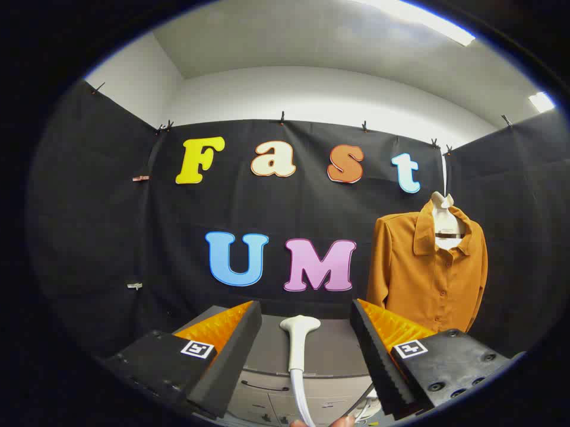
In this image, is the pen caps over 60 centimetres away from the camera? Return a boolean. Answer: I can't spot any pen caps.
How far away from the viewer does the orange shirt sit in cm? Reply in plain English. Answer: Somewhere near 38.0 centimetres.
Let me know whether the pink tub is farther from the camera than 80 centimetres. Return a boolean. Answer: I can't spot any pink tub.
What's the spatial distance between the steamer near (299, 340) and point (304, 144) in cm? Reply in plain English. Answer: That's roughly 105.7 centimetres.
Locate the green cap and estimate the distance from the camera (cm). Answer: This image doesn't seem to have a green cap in it.
